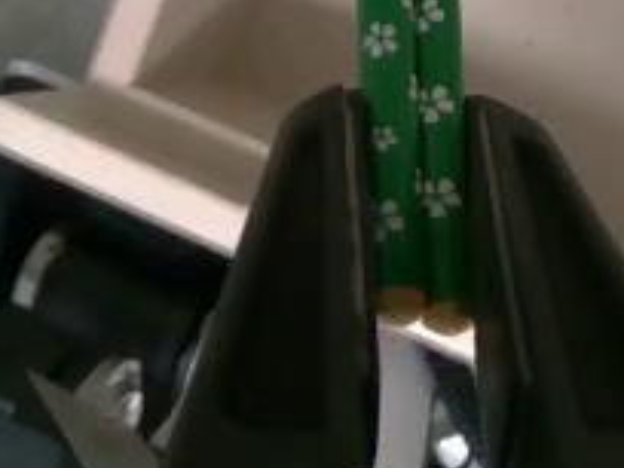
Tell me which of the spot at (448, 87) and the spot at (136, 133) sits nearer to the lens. The spot at (448, 87)
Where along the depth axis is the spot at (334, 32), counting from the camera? 520 millimetres
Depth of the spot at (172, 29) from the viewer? 432 millimetres
